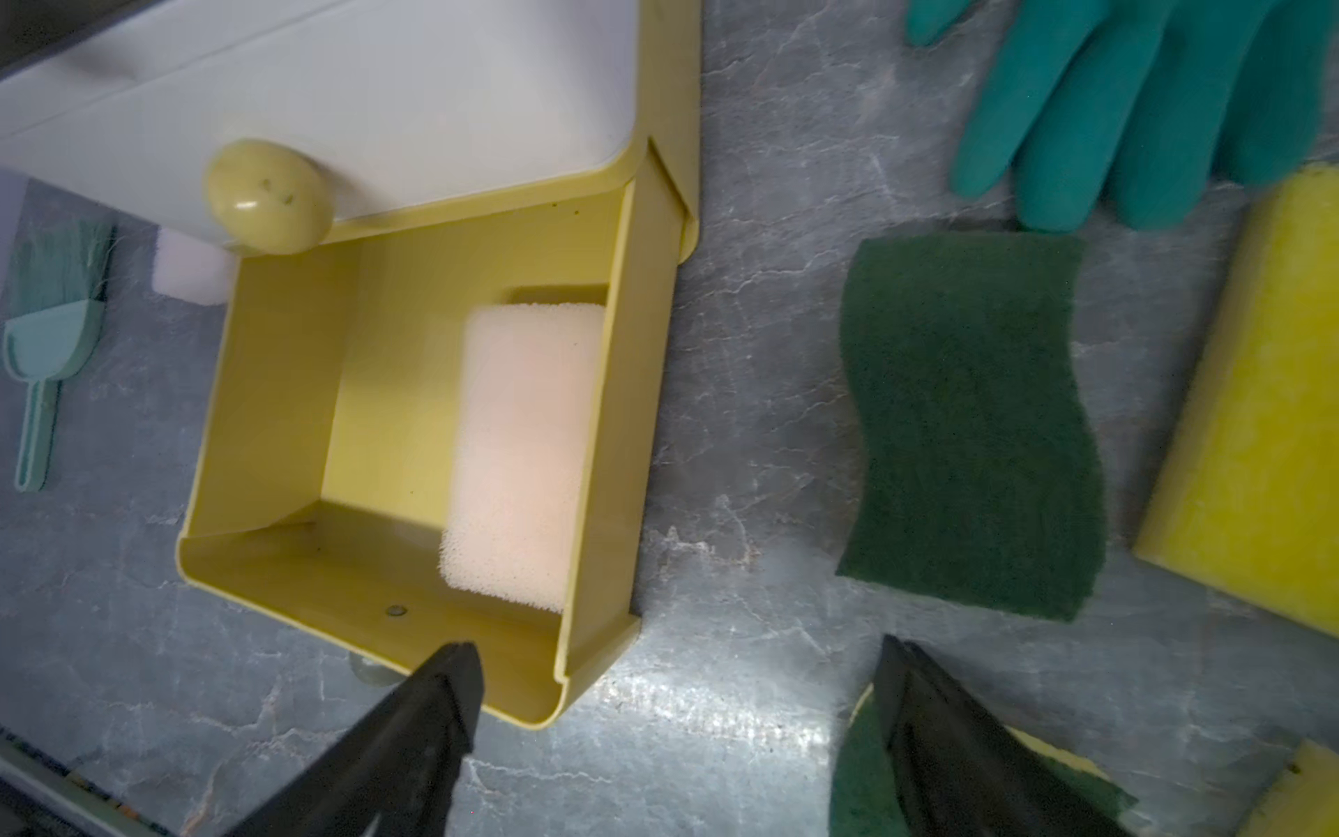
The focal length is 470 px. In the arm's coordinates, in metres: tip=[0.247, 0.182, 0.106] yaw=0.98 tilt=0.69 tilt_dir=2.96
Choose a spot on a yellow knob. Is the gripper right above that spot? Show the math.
Yellow knob: pixel (267, 190)
Going straight down, the gripper lands at: (750, 587)
Gap right in the picture: about -0.107 m
Gap up in the picture: about 0.108 m
Picture right, in the arm's axes = (cos(yaw), sin(yaw)) = (cos(0.98), sin(0.98)) = (0.557, 0.830)
Picture up, in the arm's axes = (-sin(yaw), cos(yaw)) = (-0.830, 0.557)
Move = gap right * picture right + gap up * picture up = -0.107 * (0.557, 0.830) + 0.108 * (-0.830, 0.557) = (-0.149, -0.029) m
Goal = tip + move = (0.247, 0.182) + (-0.149, -0.029) = (0.098, 0.153) m
Length of the move = sqrt((-0.149)^2 + (-0.029)^2) = 0.152 m
Lined up (within 0.02 m)? 0.152 >= 0.02, so no
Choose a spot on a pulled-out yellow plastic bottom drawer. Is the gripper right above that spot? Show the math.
Pulled-out yellow plastic bottom drawer: pixel (323, 478)
Going straight down, the gripper lands at: (750, 587)
Gap right in the picture: about -0.234 m
Gap up in the picture: about 0.040 m
Picture right, in the arm's axes = (cos(yaw), sin(yaw)) = (cos(0.98), sin(0.98)) = (0.557, 0.830)
Picture up, in the arm's axes = (-sin(yaw), cos(yaw)) = (-0.830, 0.557)
Move = gap right * picture right + gap up * picture up = -0.234 * (0.557, 0.830) + 0.040 * (-0.830, 0.557) = (-0.164, -0.172) m
Goal = tip + move = (0.247, 0.182) + (-0.164, -0.172) = (0.083, 0.010) m
Length of the move = sqrt((-0.164)^2 + (-0.172)^2) = 0.238 m
Lined up (within 0.02 m)? 0.238 >= 0.02, so no
